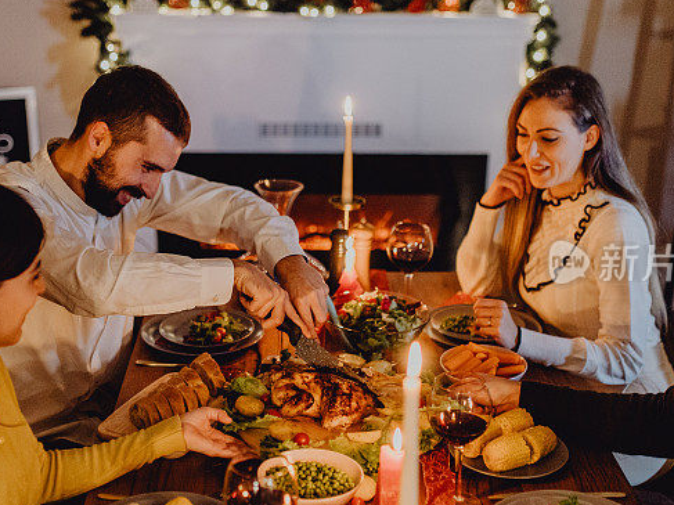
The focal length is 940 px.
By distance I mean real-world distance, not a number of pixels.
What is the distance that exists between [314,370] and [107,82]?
828 mm

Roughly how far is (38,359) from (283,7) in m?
2.30

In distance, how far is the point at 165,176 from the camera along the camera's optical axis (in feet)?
8.24

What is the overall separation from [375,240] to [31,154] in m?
1.56

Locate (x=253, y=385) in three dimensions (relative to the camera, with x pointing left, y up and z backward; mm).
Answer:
(157, -250, -1756)

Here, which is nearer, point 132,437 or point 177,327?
point 132,437

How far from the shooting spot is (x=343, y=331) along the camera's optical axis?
1978 mm

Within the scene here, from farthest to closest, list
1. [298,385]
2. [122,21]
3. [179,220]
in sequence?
[122,21] → [179,220] → [298,385]

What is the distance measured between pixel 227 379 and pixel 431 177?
2461 mm

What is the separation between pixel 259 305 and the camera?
1.93 m

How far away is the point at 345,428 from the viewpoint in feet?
5.41

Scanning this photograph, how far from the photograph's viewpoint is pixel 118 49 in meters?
3.89

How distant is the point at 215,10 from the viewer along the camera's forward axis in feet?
12.7

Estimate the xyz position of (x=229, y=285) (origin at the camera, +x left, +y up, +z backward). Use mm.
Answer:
(223, -68, -1921)

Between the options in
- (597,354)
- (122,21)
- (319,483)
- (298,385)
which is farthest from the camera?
(122,21)

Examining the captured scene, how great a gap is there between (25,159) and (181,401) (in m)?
2.65

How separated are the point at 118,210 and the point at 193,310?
300mm

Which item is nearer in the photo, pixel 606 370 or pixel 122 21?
pixel 606 370

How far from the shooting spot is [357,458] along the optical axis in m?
1.54

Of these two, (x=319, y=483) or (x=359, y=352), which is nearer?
(x=319, y=483)

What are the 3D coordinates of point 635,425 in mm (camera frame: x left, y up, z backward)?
(-536, -311, -1699)

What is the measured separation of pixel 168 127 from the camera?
208 cm

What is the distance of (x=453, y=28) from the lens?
3.92m
